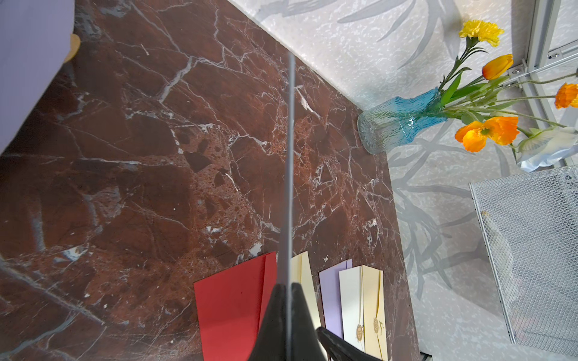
**Please determine whether the envelope @ 306,276 is closer to the camera than the spot at pixel 107,274.**
No.

**Has the spot at pixel 184,126 got more than 50 centimetres of space between it and the camera?**
No.

**Which of the spot at pixel 123,41 and the spot at pixel 298,88 is at the greater distance from the camera? Answer in a sentence.**
Between the spot at pixel 123,41 and the spot at pixel 298,88, the one lying at greater depth is the spot at pixel 298,88.

**I'd like the distance from the camera to the spot at pixel 214,156. Answer in a sentence.**
From the viewpoint of this photo, the spot at pixel 214,156 is 25.9 centimetres away.

**Tell me the distance between the camera and the spot at pixel 386,323. Answer in a sentence.**
The spot at pixel 386,323 has a depth from the camera of 48.2 centimetres.

**Less than 20 centimetres between the lens and the spot at pixel 378,41?**
No.

